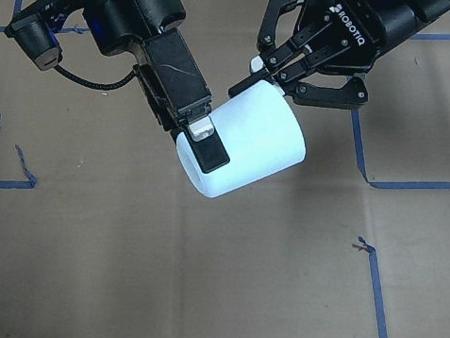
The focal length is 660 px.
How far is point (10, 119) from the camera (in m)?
0.90
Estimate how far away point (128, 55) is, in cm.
95.0
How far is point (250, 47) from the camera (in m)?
0.96
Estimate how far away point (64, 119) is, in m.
0.90
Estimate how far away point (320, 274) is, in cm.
80.3
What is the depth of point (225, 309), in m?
0.77
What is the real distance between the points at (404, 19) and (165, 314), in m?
0.45
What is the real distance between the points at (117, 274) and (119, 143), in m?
0.17
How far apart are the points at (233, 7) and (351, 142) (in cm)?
27.3
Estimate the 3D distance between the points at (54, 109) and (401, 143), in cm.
47.8
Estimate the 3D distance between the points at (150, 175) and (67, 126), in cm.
13.6
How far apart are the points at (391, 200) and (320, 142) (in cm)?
12.1
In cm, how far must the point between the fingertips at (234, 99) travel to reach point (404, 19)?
15.4
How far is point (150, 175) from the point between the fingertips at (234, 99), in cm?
34.6
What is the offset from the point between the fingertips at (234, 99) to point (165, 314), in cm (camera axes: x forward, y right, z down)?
22.4, -8.0, 25.6
